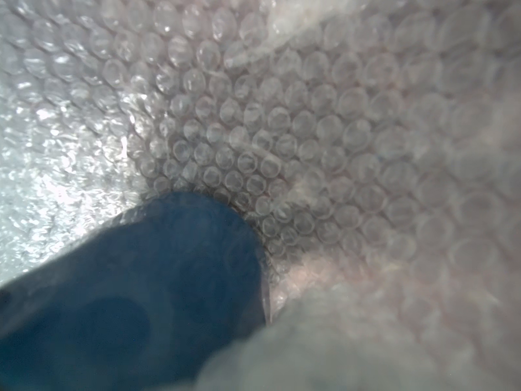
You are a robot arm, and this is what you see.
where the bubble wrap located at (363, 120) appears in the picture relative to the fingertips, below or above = above
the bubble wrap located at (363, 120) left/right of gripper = right
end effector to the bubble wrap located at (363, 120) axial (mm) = 28
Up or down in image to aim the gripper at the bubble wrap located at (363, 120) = up
